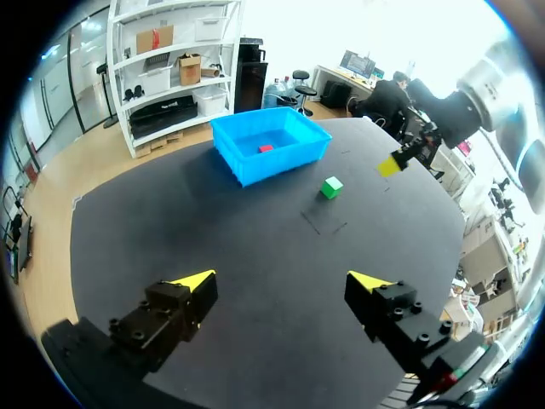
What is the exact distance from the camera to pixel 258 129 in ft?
1.415

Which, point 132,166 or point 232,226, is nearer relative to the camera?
point 232,226

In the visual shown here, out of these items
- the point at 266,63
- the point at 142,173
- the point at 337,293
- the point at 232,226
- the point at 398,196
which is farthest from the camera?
the point at 266,63

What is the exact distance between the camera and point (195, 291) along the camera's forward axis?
0.252ft

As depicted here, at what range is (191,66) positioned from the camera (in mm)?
967

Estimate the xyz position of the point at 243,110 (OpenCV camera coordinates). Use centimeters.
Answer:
(-43.7, -114.7, 183.9)

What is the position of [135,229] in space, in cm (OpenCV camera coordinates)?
(-25.7, 3.7, 24.1)

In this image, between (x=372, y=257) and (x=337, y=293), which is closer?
(x=337, y=293)

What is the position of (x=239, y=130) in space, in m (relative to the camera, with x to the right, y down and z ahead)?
(-0.099, -0.189, 0.400)

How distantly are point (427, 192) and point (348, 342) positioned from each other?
57.1cm

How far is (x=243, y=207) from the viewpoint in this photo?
31.0cm

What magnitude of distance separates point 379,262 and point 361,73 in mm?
2930

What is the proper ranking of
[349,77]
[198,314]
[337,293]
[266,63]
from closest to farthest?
[198,314], [337,293], [266,63], [349,77]

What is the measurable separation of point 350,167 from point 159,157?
48.7 cm

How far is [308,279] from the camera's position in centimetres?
25.3

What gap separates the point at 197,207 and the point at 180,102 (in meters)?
1.718

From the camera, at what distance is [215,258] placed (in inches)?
9.75

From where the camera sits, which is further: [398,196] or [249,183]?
[398,196]

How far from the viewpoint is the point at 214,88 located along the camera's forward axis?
150.8 centimetres

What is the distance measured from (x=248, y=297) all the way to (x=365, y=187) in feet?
1.167

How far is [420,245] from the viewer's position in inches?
12.91

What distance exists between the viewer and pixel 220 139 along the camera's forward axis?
13.21 inches

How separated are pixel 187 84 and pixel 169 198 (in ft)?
4.630
